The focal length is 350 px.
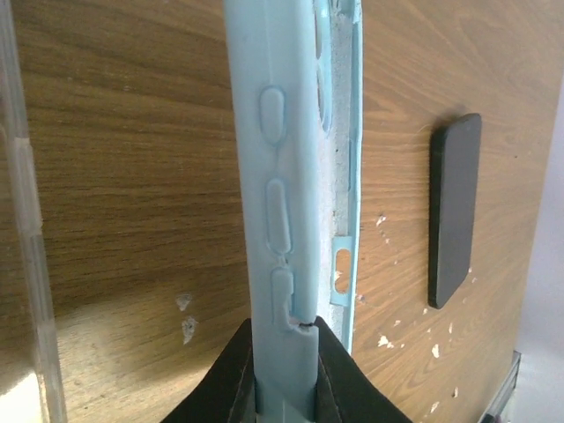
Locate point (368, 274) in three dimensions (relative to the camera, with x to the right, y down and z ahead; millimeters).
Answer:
(51, 34, 200)

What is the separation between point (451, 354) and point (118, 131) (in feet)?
1.216

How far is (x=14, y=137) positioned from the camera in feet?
0.250

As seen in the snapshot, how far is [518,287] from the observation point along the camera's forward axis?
55.8cm

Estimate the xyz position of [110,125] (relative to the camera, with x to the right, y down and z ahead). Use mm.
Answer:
(-45, -24, 90)

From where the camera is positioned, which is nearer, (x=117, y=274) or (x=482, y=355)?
(x=117, y=274)

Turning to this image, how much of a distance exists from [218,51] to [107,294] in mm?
81

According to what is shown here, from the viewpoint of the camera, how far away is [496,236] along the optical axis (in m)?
0.400

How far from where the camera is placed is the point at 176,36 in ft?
0.324

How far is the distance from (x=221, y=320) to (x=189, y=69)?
0.283 ft

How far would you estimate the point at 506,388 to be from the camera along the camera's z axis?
62.5cm

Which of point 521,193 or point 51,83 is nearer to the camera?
point 51,83

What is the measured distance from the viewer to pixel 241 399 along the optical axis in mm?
61

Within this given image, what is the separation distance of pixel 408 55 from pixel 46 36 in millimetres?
177

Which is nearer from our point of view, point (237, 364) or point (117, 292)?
point (237, 364)

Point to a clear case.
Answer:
[25,220]

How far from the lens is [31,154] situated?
79mm

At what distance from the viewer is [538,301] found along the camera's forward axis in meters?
0.641
